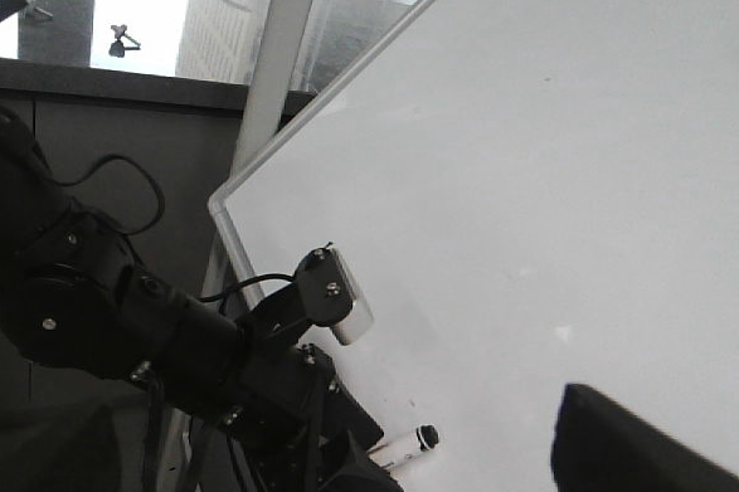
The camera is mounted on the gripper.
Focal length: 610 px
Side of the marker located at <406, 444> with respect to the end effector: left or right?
right
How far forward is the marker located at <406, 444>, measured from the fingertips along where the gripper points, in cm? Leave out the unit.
24.6
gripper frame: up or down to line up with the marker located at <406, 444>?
down
